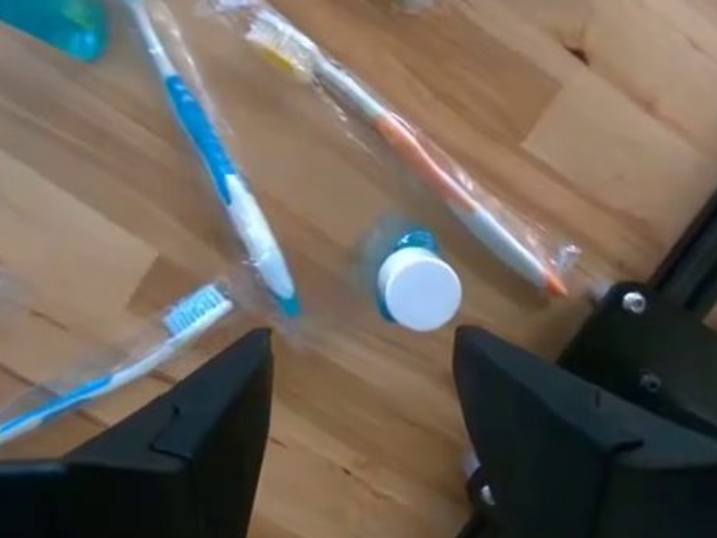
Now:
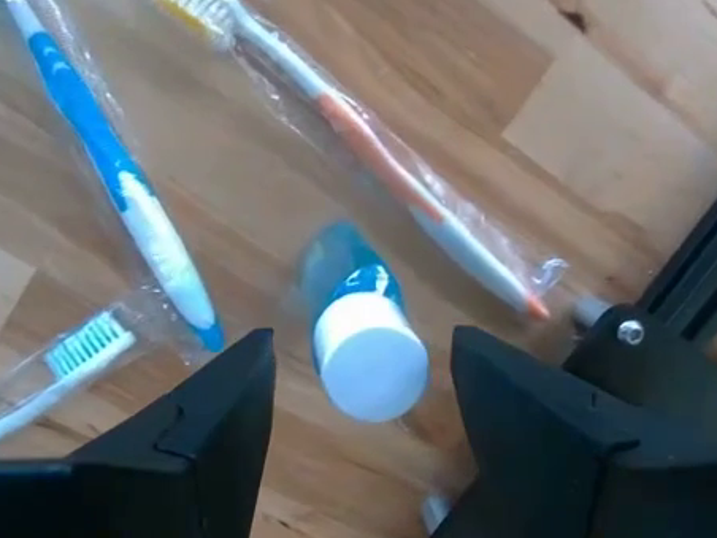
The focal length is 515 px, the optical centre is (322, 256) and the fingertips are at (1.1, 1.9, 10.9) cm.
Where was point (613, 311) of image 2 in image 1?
[618, 286]
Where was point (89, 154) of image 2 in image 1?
[206, 163]
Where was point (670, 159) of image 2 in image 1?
[665, 163]
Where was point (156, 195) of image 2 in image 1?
[252, 192]
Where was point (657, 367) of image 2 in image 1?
[660, 332]
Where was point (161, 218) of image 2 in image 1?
[255, 209]
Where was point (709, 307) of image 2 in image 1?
[705, 282]
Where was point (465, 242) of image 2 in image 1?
[494, 229]
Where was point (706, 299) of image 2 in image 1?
[703, 277]
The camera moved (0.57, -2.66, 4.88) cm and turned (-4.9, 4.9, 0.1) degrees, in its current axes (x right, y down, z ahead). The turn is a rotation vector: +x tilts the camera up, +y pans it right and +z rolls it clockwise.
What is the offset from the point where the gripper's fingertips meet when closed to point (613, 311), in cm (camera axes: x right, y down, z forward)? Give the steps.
Match in image 1: (618, 286)
Lens distortion: small
Without the rotation = (618, 286) rotated by (4.9, -4.9, -0.1) degrees = (562, 241)
Disparity in y = 241 − 311 = -70 px
Pixels from centre = 241 − 256 = -15 px
Depth = (focal length × move down − pixels from centre × move ahead) / disparity = (515 × (-2.66) − (-15) × 4.88) / (-70) = (-1369.9 − (-73.2)) / (-70) = -1296.7 / (-70) = 18.5 cm
Right of the camera = (x − centre x) × depth / focal length = (613 − 322) × 18.5 / 515 = 10.5 cm
Down from the camera = (y − centre y) × depth / focal length = (311 − 256) × 18.5 / 515 = 2.0 cm
Offset = (right, down, depth) − fingertips = (10.5, 2.0, 18.5) − (1.1, 1.9, 10.9) = (9.4, 0.1, 7.6) cm
If I closed now, would that point be between the fingertips? no
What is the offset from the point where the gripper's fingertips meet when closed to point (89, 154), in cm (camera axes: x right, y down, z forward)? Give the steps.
Match in image 1: (206, 163)
Lens distortion: small
Without the rotation = (206, 163) rotated by (4.9, -4.9, -0.1) degrees = (156, 114)
Disparity in x = 156 − 89 = 67 px
Pixels from centre = 156 − 322 = -166 px
Depth = (focal length × move right − pixels from centre × move ahead) / disparity = (515 × 0.57 − (-166) × 4.88) / 67 = (293.55 − (-810.08)) / 67 = 1103.63 / 67 = 16.5 cm
Right of the camera = (x − centre x) × depth / focal length = (89 − 322) × 16.5 / 515 = -7.5 cm
Down from the camera = (y − centre y) × depth / focal length = (154 − 256) × 16.5 / 515 = -3.3 cm
Offset = (right, down, depth) − fingertips = (-7.5, -3.3, 16.5) − (1.1, 1.9, 10.9) = (-8.6, -5.2, 5.6) cm
If I closed now, would that point be between the fingertips? no
